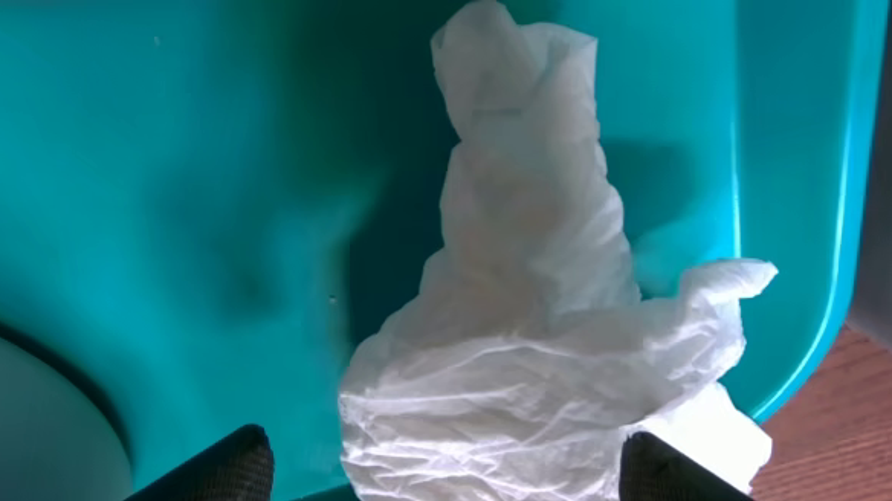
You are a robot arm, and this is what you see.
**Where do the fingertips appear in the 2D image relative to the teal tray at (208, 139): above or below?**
Below.

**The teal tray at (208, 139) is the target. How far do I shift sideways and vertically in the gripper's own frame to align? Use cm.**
Left by 4.4 cm / up by 5.5 cm.

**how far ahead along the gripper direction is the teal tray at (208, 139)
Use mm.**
About 23 mm.

